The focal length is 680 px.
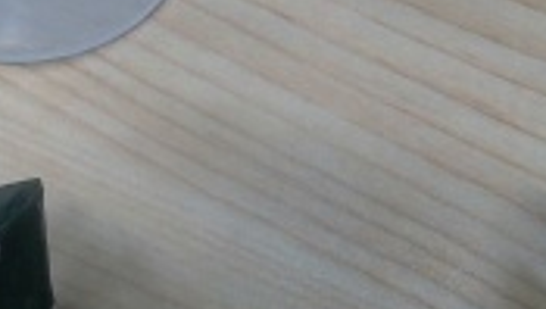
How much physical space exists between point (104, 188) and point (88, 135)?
1.3 centimetres

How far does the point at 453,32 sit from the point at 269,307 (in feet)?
0.25

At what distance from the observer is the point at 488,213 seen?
0.447ft

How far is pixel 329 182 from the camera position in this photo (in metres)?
0.14

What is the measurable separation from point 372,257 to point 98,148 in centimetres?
6.1

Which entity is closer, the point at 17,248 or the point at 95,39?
the point at 17,248

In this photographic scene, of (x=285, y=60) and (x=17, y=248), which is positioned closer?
(x=17, y=248)

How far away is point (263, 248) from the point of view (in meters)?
0.13

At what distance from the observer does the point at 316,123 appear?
145 millimetres

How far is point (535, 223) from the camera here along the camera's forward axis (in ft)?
0.45

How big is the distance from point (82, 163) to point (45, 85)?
2.2 cm

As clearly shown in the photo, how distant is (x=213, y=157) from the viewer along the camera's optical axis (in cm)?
14.1

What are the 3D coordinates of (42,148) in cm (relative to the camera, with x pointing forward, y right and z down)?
(14.1, -4.9, -0.1)

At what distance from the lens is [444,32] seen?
6.16 inches

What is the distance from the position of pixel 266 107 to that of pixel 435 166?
0.04 m

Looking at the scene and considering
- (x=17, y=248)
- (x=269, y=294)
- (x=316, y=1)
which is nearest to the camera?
(x=17, y=248)

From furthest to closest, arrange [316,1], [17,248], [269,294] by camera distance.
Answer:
[316,1]
[269,294]
[17,248]

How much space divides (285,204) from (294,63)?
0.111 feet

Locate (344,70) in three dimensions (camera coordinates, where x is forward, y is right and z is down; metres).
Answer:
(0.151, 0.016, -0.018)

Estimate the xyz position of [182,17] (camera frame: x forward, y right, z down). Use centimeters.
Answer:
(15.7, -2.1, -3.1)

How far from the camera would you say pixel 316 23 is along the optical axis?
15.7 centimetres

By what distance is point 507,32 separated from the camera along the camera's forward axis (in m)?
0.16
